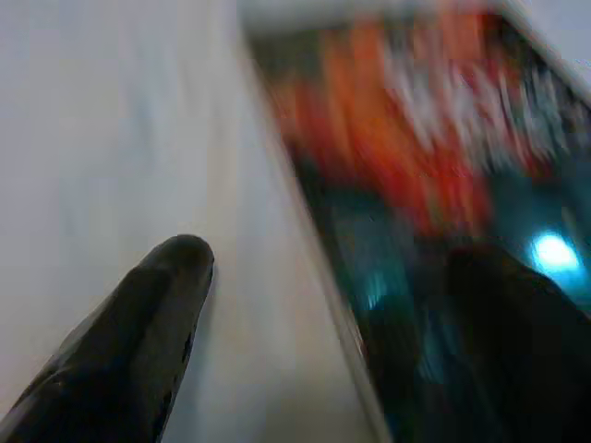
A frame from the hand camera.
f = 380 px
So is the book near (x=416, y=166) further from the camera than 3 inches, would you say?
yes
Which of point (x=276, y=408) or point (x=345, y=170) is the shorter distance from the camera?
point (x=276, y=408)
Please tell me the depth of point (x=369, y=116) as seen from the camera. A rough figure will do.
roughly 6 inches
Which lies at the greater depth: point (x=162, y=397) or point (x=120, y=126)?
point (x=120, y=126)
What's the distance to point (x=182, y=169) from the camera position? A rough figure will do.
roughly 5 inches
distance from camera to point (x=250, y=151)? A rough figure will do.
roughly 5 inches
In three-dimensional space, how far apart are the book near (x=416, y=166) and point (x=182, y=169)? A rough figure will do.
roughly 3 inches
